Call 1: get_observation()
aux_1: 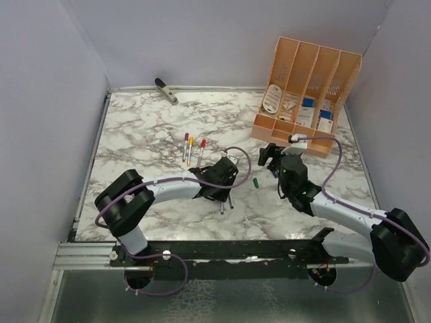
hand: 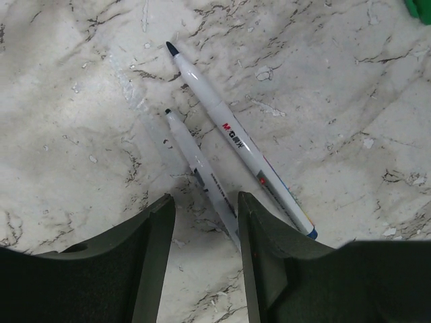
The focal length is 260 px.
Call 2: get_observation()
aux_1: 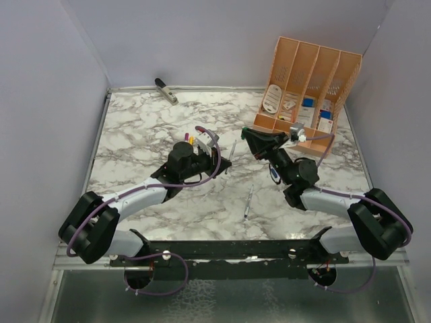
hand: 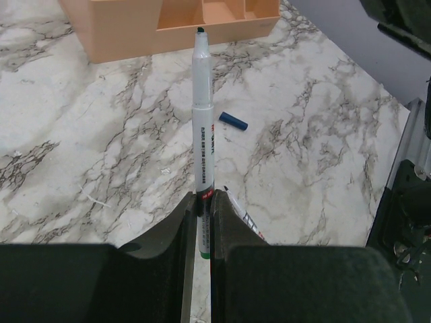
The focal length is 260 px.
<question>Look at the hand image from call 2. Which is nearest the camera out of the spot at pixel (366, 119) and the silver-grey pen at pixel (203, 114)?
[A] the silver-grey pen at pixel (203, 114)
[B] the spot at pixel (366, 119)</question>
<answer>A</answer>
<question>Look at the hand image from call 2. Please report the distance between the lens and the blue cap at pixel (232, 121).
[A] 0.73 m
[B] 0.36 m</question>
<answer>B</answer>
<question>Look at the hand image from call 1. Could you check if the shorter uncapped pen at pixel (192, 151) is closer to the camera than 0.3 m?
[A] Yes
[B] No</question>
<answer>A</answer>
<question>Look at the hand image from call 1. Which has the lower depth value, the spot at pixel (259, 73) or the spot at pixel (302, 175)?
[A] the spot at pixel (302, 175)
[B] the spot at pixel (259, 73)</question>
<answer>B</answer>
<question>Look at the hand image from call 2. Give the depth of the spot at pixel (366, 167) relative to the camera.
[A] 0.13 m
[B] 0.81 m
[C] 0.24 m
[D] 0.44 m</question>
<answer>D</answer>
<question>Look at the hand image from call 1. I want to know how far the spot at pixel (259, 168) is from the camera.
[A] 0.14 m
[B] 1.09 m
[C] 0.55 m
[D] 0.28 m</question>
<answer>A</answer>
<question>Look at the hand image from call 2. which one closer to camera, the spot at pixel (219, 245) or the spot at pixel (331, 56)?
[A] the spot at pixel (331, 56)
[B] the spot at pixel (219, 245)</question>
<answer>B</answer>
